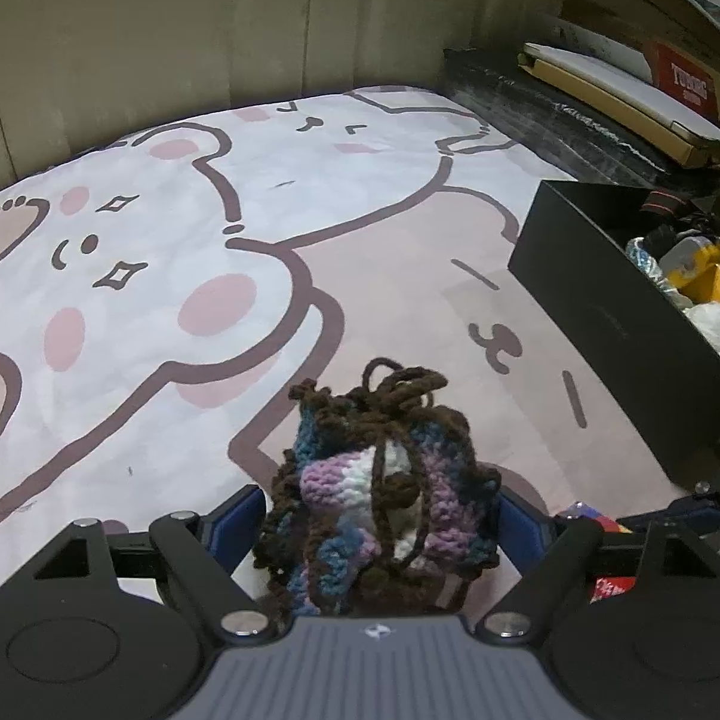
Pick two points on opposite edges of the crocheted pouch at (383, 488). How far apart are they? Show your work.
Physical span ≈ 7.3 cm
Edge pixels: (271, 499), (500, 477)
Span in pixels = sqrt((500 - 271)^2 + (499 - 477)^2) = 230 px
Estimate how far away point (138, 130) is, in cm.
37.5
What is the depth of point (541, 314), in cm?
26.2
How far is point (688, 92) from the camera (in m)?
0.475
